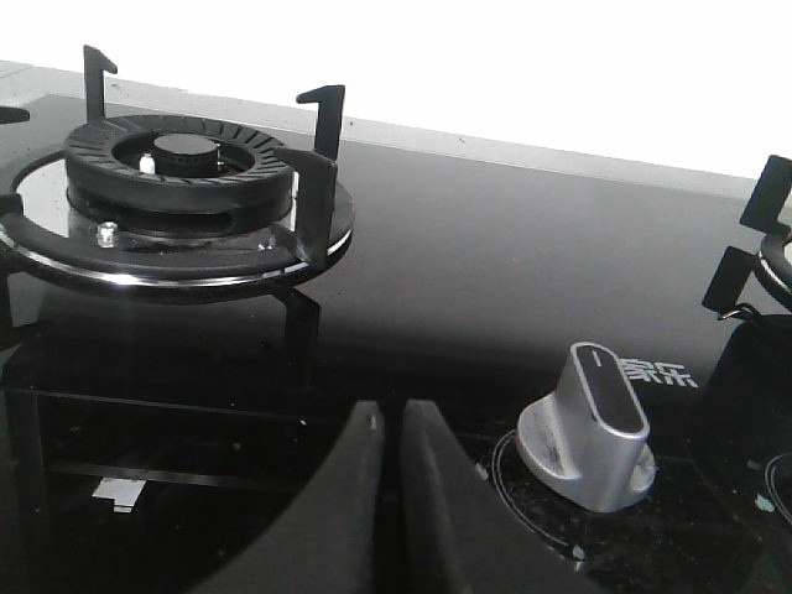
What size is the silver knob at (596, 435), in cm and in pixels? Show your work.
Actual size ≈ 3.8 cm
Edges: (554, 491), (633, 388)
Size in the image = √((633 - 554)² + (491 - 388)²) = 130 px
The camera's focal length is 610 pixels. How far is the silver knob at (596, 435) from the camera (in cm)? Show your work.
Distance from the camera = focal length × actual size / size in the image = 610 × 3.8 / 130 = 17.8 cm
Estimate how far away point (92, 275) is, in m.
0.26
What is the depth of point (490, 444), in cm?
20.6
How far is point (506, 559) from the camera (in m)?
0.07
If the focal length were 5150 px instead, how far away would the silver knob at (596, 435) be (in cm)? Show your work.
Distance from the camera = focal length × actual size / size in the image = 5150 × 3.8 / 130 = 150.5 cm
